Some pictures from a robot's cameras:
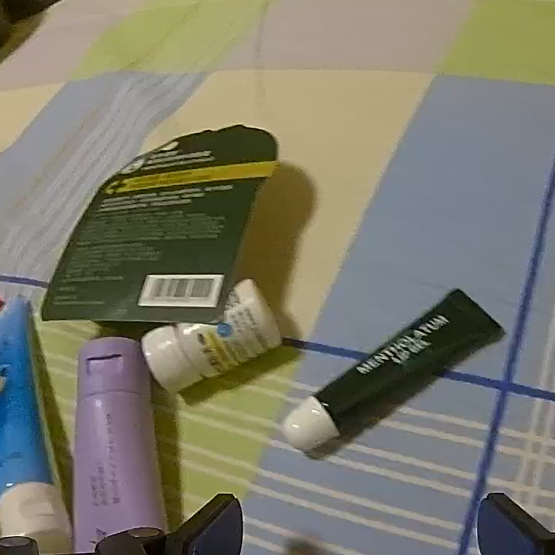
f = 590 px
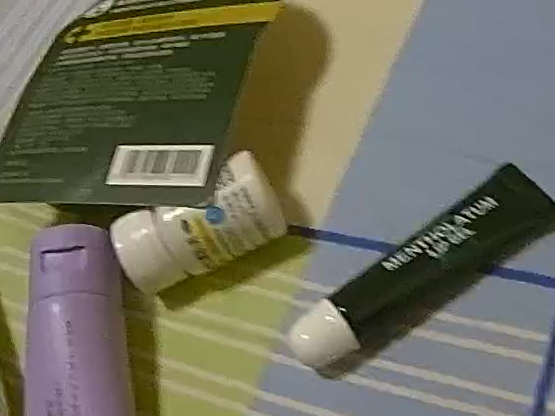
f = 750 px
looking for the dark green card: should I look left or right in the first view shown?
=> left
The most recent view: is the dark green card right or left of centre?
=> left
